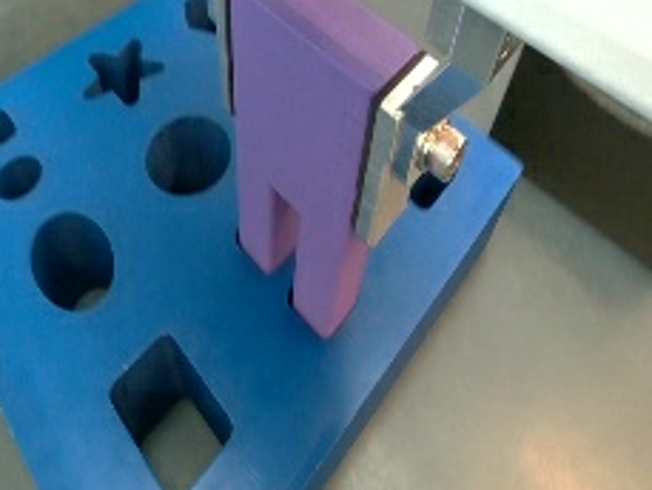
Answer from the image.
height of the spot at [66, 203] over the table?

Relative to the table, the height of the spot at [66, 203] is 0.049 metres.

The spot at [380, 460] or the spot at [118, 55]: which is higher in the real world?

The one that's higher is the spot at [118, 55].

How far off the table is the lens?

The lens's height over the table is 0.209 metres.

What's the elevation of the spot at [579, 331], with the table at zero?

Measured up from the table, the spot at [579, 331] is at 0.000 metres.

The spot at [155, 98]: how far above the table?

Measured up from the table, the spot at [155, 98] is at 0.049 metres.

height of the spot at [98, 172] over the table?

The spot at [98, 172] is 0.049 metres above the table.

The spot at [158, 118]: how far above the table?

The spot at [158, 118] is 0.049 metres above the table.

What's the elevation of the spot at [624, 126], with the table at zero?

Measured up from the table, the spot at [624, 126] is at 0.053 metres.

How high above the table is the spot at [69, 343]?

Relative to the table, the height of the spot at [69, 343] is 0.049 metres.

